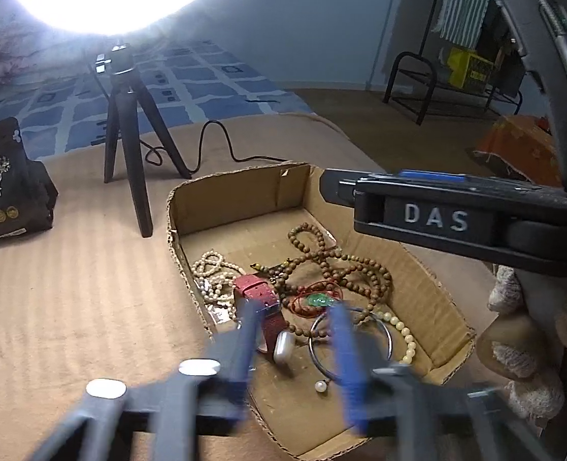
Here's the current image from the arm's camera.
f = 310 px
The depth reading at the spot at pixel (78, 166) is 40 centimeters.
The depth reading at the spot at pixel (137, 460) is 16 centimeters.
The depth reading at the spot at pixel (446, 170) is 128 centimeters.
